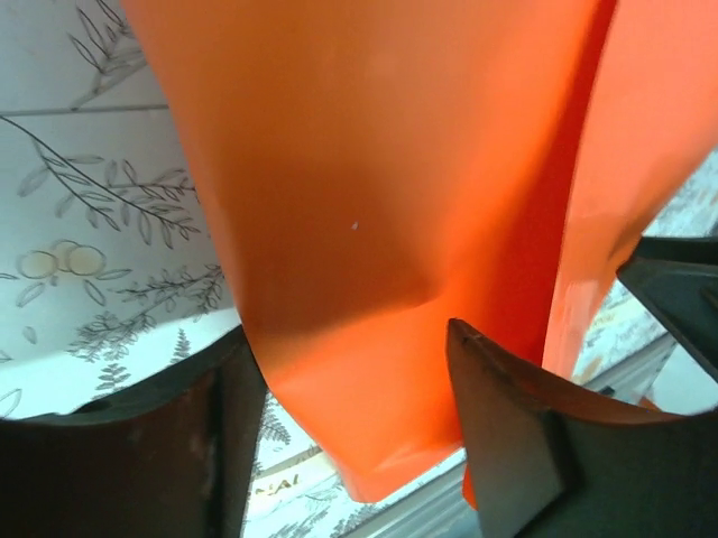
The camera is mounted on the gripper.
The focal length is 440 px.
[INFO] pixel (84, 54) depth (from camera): 0.097 m
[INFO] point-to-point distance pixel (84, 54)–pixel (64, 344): 0.079 m
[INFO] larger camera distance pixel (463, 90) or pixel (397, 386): pixel (397, 386)
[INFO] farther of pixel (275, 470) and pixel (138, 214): pixel (275, 470)
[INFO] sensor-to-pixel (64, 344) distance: 0.126 m
